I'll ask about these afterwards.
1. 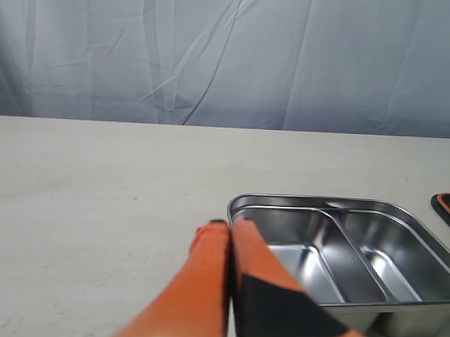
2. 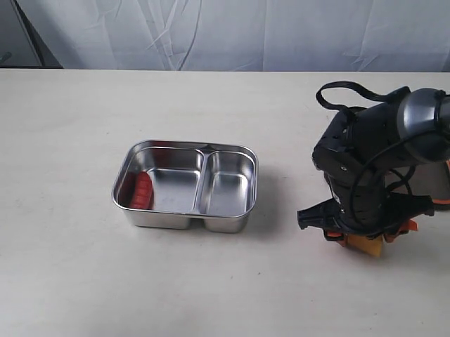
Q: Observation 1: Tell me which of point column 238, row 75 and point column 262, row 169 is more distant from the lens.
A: Point column 238, row 75.
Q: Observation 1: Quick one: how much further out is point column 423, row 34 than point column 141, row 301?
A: Around 44.2 cm.
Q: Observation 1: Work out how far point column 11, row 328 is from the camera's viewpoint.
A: Around 31.3 cm.
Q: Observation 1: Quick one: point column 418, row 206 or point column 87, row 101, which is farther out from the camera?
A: Point column 87, row 101.
